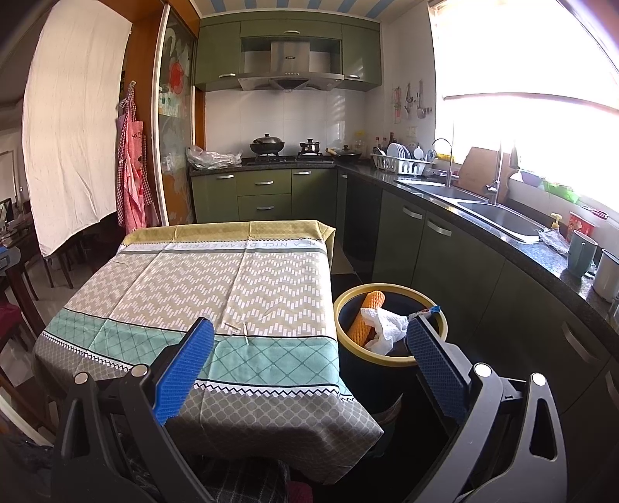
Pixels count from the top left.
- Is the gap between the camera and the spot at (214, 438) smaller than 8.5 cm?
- No.
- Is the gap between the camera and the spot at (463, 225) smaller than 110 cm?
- Yes.
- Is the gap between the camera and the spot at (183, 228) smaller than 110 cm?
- Yes.
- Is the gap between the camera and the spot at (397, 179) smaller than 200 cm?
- Yes.
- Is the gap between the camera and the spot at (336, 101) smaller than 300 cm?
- Yes.
